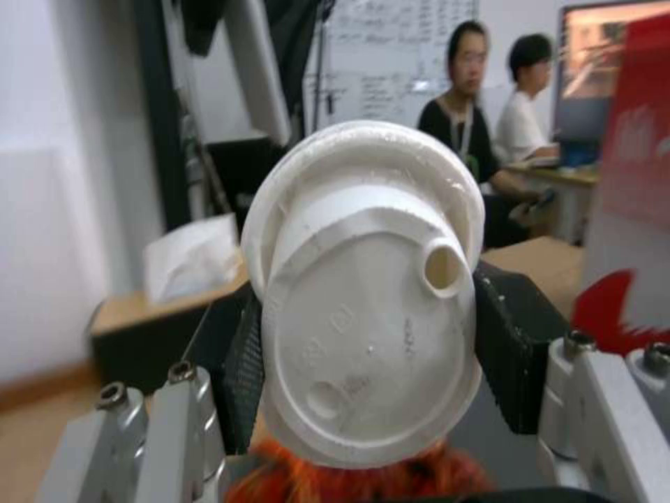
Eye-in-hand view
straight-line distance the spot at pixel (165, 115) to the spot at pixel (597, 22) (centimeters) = 167
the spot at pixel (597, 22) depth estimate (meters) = 1.35
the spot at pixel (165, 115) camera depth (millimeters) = 461
